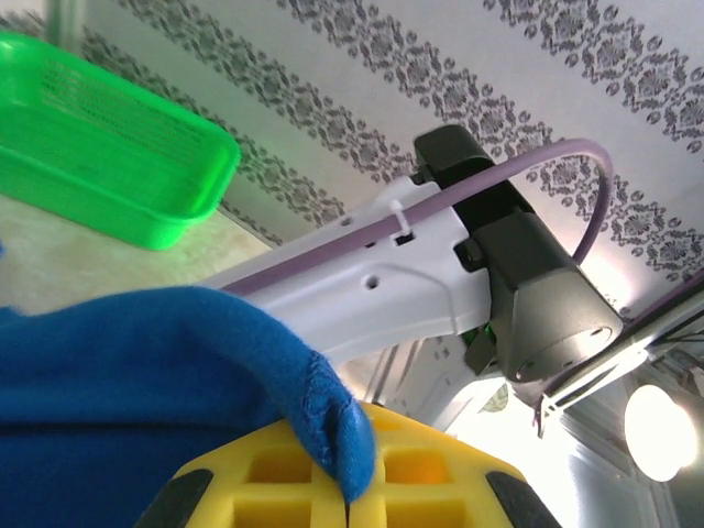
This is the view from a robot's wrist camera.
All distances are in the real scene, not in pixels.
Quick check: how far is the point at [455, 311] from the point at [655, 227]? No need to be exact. That's roughly 54cm.
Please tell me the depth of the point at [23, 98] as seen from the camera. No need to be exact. I'd say 65cm.
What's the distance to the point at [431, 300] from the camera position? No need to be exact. The point at [431, 300] sits about 17cm away.
